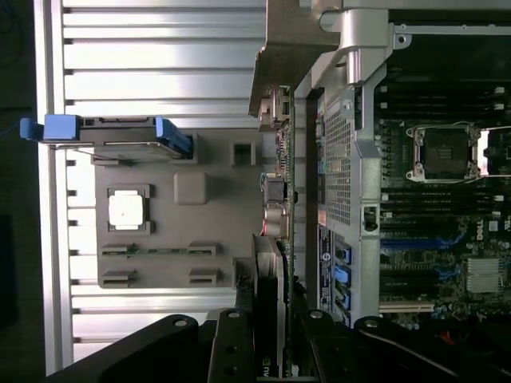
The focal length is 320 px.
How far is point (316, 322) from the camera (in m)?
0.10
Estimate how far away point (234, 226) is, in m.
0.42
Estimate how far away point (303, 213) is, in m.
0.42
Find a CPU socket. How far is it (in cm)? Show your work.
Pixel: (444, 148)
Edges: (413, 153), (477, 153)
Apparent size = 477 - 413 = 64 px
True size: about 8.1 cm
Distance from the camera = focal length * true size / apparent size = 320 * 8.1 / 64 = 40.5 cm
